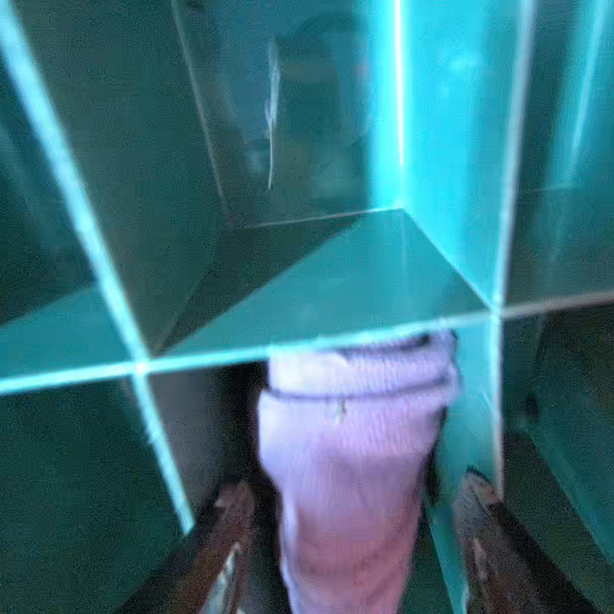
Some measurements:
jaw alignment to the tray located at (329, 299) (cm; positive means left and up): (0.5, 5.5)
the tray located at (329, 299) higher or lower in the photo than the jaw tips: higher
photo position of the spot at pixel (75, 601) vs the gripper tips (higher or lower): lower
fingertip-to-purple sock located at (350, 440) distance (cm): 2.5
